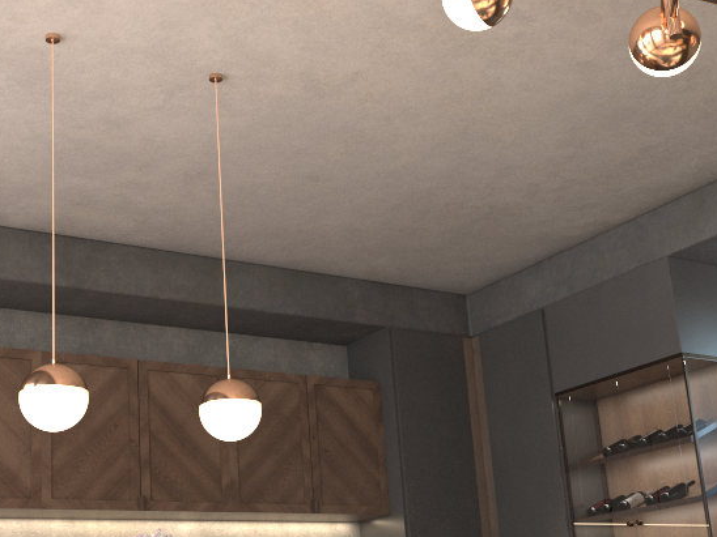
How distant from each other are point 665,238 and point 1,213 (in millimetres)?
3634

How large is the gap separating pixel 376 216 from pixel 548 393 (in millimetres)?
1660

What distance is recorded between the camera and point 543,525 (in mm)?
7021

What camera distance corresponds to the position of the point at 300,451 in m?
6.97

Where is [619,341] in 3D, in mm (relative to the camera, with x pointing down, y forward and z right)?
(429, 6752, 1517)

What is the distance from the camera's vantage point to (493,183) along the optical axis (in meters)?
6.16

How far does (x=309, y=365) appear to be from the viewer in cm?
763

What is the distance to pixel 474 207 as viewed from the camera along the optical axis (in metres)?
6.45

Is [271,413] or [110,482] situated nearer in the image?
[110,482]

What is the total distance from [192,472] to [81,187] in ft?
5.85

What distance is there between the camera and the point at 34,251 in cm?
625

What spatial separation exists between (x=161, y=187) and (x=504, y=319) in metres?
2.72

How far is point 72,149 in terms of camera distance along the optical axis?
5.40m

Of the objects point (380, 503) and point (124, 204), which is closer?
point (124, 204)

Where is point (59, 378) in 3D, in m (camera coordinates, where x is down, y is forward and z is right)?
(0.38, 3.92, -1.03)

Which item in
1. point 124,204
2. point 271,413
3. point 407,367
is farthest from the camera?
point 407,367

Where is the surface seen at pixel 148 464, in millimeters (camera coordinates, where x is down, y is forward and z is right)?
(1097, 6374, -1175)

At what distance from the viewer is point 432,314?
304 inches

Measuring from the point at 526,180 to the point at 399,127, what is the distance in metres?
1.02

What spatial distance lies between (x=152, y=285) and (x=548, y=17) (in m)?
2.95

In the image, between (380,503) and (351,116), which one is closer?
(351,116)

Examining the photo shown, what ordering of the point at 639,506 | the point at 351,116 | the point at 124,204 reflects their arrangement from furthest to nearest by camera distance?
1. the point at 639,506
2. the point at 124,204
3. the point at 351,116

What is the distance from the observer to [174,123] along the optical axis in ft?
17.2
